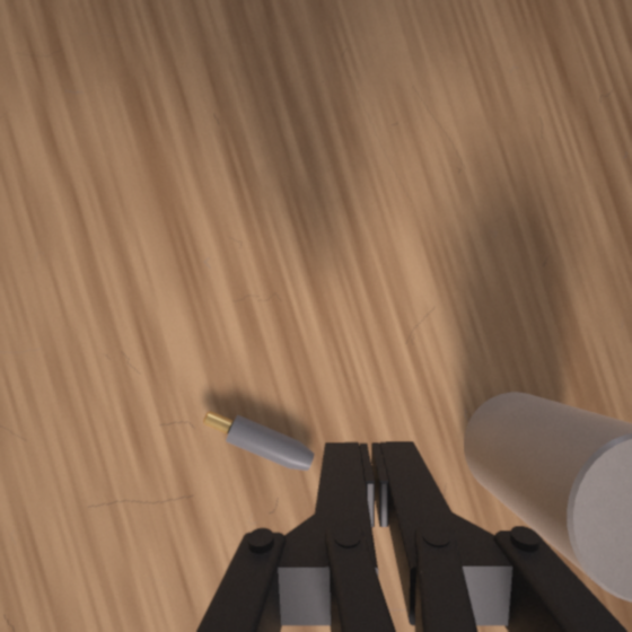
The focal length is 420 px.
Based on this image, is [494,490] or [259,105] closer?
[494,490]

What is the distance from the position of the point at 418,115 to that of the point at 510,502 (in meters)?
0.149

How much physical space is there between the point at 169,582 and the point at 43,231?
14.6 centimetres

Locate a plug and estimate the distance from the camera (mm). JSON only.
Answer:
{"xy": [262, 441], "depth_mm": 157}

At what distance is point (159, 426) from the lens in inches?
6.54

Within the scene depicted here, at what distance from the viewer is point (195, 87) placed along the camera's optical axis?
17.1 cm

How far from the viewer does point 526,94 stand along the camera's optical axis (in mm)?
176

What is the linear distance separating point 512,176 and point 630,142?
0.172ft

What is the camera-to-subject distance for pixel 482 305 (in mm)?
172

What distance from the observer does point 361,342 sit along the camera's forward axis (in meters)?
0.170

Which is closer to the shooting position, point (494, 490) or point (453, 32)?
point (494, 490)

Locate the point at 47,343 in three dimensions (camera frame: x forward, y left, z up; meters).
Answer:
(0.165, 0.105, -0.011)

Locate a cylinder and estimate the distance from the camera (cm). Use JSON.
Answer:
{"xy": [561, 479], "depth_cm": 10.8}

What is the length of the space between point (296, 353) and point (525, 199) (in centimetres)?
11.4

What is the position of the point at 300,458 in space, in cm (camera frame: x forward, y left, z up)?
(15.8, 0.6, -5.3)

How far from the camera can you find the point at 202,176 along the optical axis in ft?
0.557

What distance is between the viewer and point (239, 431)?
6.17 inches

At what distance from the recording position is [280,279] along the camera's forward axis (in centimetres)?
17.0
